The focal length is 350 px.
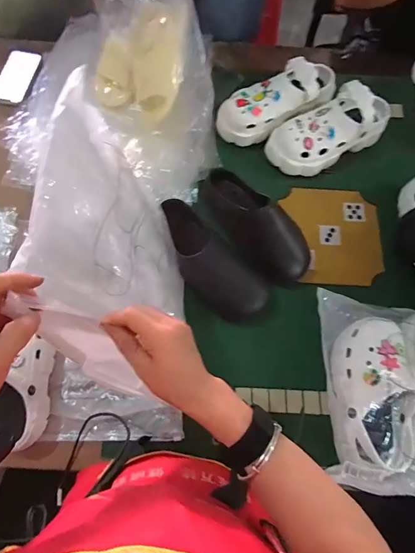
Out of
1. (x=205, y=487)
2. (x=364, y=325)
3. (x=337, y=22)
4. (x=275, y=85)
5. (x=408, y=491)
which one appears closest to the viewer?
(x=205, y=487)

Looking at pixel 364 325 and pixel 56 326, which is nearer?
pixel 56 326

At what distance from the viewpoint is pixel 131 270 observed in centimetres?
45.6

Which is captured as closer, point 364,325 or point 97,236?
point 97,236

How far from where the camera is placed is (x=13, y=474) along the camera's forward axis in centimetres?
58.3

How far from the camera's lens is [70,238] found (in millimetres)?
366

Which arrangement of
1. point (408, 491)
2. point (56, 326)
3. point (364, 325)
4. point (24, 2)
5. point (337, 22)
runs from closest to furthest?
point (56, 326), point (408, 491), point (364, 325), point (24, 2), point (337, 22)

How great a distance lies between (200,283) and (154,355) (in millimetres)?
302

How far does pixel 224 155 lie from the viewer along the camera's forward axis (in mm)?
802

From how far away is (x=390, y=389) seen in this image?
563 mm

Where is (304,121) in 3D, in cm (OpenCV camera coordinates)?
(20.1, -32.2, 73.2)

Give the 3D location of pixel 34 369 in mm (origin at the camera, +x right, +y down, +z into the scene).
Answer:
(-289, 155, 573)

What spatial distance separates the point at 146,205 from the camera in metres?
0.51

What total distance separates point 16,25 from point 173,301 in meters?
0.90

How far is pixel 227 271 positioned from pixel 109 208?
0.866 ft

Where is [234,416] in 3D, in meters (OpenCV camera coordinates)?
(0.024, 0.126, 0.319)

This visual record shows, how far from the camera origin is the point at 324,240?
0.75 meters

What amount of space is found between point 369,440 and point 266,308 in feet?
0.83

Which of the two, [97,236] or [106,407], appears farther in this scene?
[106,407]

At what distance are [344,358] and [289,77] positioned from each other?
59.3 centimetres

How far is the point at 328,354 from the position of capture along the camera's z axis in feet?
2.15

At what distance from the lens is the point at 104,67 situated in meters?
0.72

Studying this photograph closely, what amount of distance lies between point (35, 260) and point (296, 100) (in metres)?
0.64
